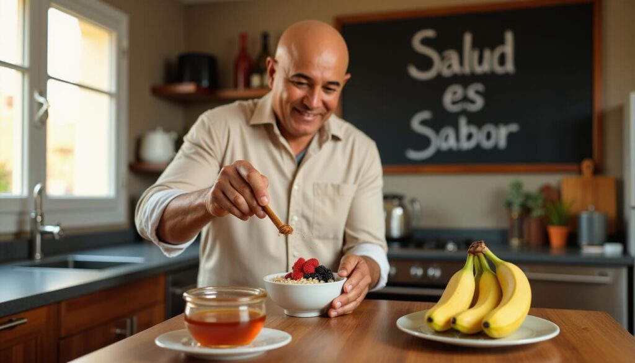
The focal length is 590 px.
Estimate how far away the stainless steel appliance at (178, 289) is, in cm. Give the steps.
Endpoints: (197, 264), (167, 317)
True size ~ 27.2 cm
Size in the image = sqrt((197 - 167)**2 + (317 - 264)**2) = 61 px
Depth = focal length * true size / size in the image = 590 * 27.2 / 61 = 263.1 cm
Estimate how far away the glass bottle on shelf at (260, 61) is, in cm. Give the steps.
Endpoints: (262, 31), (257, 88)
True size ~ 35.1 cm
Size in the image = sqrt((262 - 257)**2 + (88 - 31)**2) = 57 px
Depth = focal length * true size / size in the image = 590 * 35.1 / 57 = 363.3 cm
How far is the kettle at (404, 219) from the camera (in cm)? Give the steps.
Endpoints: (398, 193), (398, 239)
True size ~ 25.6 cm
Size in the image = 239 - 193 = 46 px
Depth = focal length * true size / size in the image = 590 * 25.6 / 46 = 328.3 cm
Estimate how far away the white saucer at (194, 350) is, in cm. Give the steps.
Endpoints: (155, 344), (291, 341)
True size ~ 22.0 cm
Size in the image = sqrt((291 - 155)**2 + (344 - 341)**2) = 136 px
Depth = focal length * true size / size in the image = 590 * 22.0 / 136 = 95.4 cm
